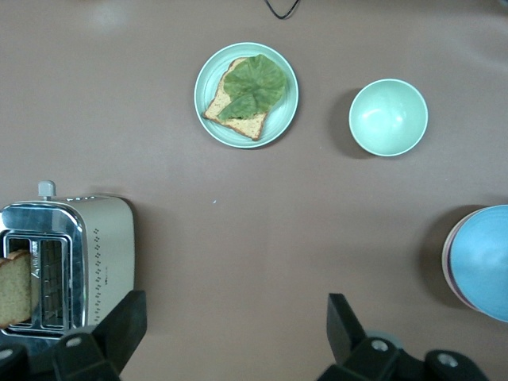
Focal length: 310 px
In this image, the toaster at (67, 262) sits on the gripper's left.
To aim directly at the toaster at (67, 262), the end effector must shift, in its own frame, down.
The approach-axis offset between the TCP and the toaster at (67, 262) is 29.8 cm.
